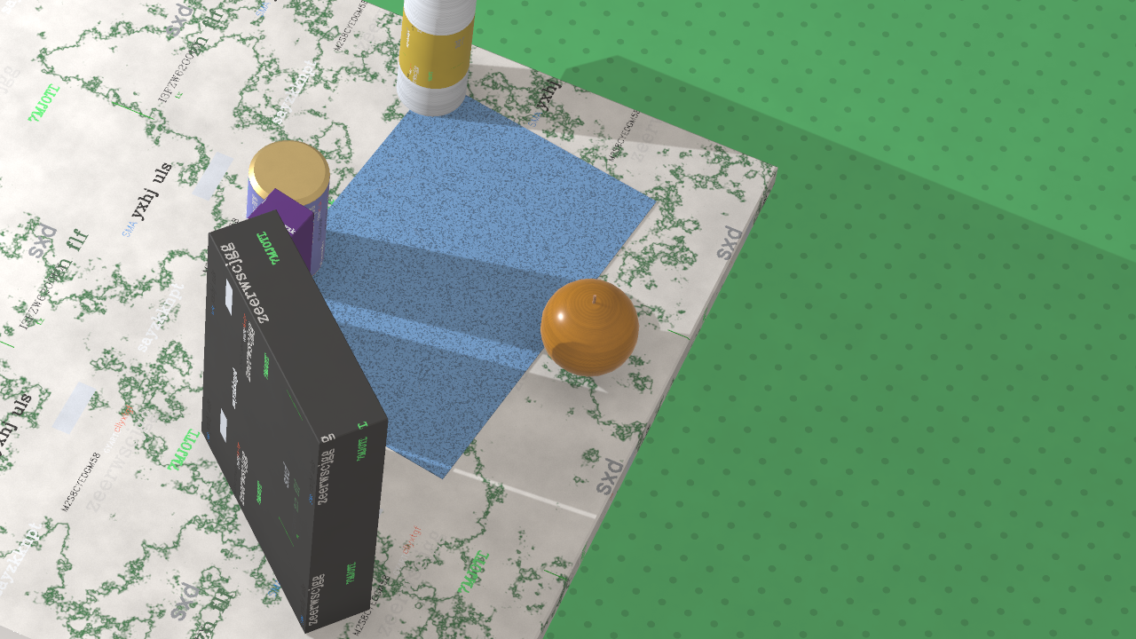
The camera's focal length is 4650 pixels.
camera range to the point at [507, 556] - 373 cm
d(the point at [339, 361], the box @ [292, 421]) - 6 cm
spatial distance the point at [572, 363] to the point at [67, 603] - 46 cm
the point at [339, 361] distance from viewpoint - 348 cm
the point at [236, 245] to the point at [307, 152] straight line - 27 cm
